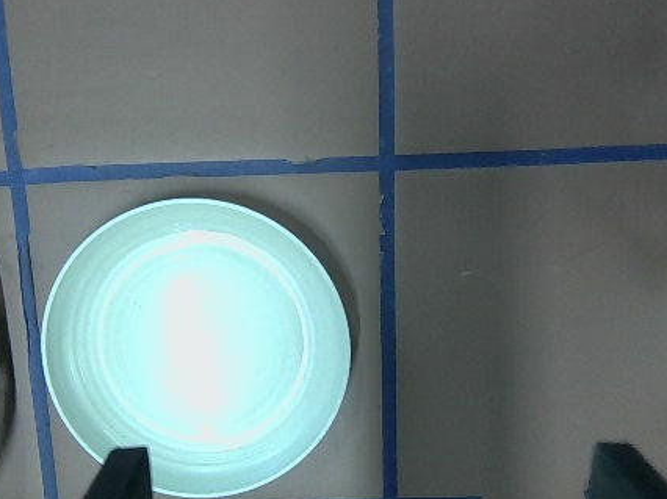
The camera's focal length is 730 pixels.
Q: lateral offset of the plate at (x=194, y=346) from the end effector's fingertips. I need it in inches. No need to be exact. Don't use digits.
left by four inches
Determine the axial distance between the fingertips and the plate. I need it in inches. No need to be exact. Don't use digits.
twelve inches
